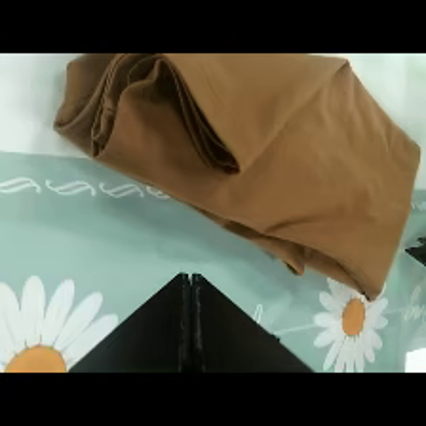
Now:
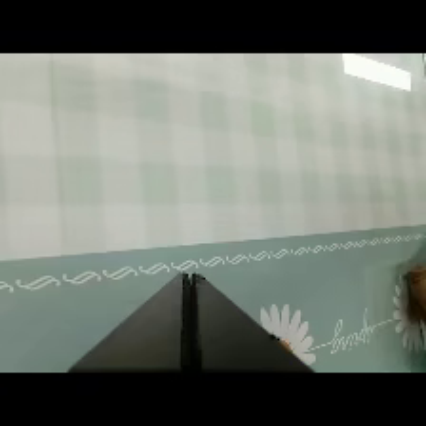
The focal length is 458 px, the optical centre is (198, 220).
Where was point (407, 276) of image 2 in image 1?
out of view
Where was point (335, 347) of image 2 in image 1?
[409, 312]
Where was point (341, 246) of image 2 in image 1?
out of view
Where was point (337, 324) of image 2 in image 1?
[414, 289]
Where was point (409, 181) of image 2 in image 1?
out of view
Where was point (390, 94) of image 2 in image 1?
out of view
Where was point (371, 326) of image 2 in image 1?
out of view
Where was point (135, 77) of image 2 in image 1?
out of view
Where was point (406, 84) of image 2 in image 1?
out of view
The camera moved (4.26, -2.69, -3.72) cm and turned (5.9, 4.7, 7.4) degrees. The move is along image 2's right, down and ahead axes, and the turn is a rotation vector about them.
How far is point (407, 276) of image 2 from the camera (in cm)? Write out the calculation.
In image 1: out of view, so can't triangulate
Depth: about 70.0 cm
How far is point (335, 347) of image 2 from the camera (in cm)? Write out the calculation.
In image 1: (409, 312)
Lens distortion: small
Without the rotation = (409, 312) rotated by (-5.9, -4.7, -7.4) degrees = (382, 332)
Parallax in x = 382 - 335 = 47 px
Pixels from centre = 382 - 198 = 184 px
Depth = (focal length * move right - pixels from centre * move ahead) / parallax = (458 * 4.26 - 184 * (-3.72)) / 47 = (1951.08 - (-684.48)) / 47 = 2635.56 / 47 = 56.1 cm
